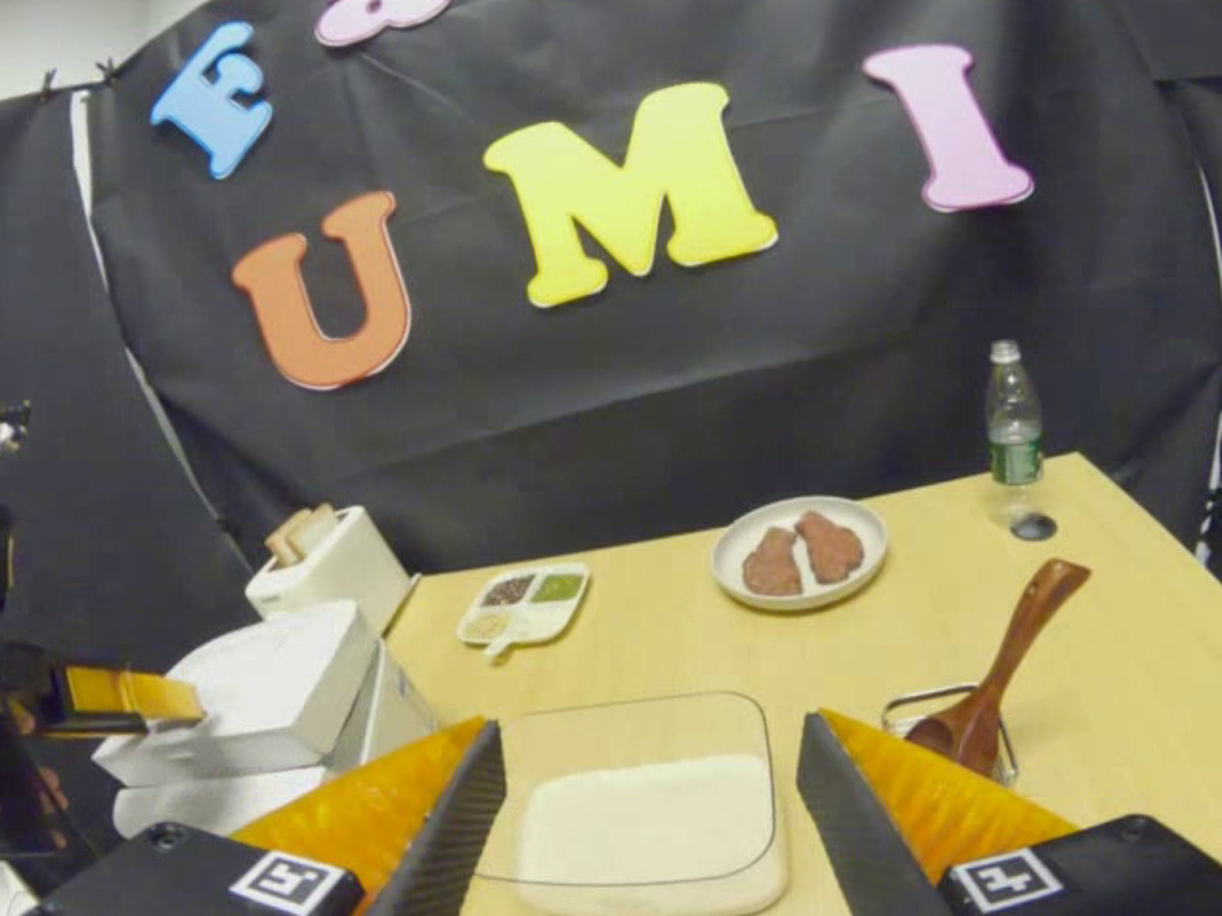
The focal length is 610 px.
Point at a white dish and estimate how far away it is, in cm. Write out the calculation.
Pixel: (746, 530)
Endpoints: (714, 575), (887, 532)
Apparent size = sqrt((887 - 714)**2 + (575 - 532)**2) = 178 px
Physical size ~ 21.0 cm
Depth = focal length * physical size / apparent size = 610 * 21.0 / 178 = 72.0 cm
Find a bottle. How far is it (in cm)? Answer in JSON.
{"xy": [1010, 415], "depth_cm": 55.6}
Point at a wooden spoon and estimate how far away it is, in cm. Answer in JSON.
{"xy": [959, 731], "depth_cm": 30.5}
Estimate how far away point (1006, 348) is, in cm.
54.7
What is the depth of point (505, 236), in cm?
80.8
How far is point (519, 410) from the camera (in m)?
0.894
